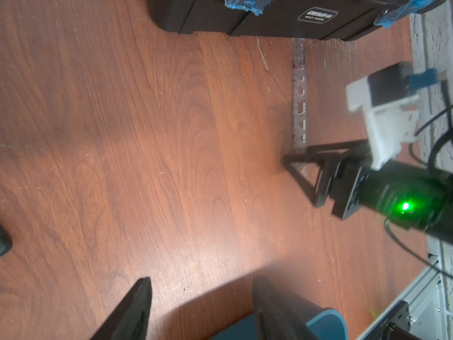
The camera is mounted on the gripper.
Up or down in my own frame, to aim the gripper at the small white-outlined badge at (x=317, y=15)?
Up.
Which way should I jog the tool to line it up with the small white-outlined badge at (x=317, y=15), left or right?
Right.
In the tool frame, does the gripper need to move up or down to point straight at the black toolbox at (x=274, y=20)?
Up.
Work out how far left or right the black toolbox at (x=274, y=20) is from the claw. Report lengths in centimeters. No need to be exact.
9 cm right.
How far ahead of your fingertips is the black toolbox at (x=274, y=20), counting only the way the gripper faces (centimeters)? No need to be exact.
About 23 cm.
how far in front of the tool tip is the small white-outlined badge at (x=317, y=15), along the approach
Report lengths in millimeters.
About 236 mm.
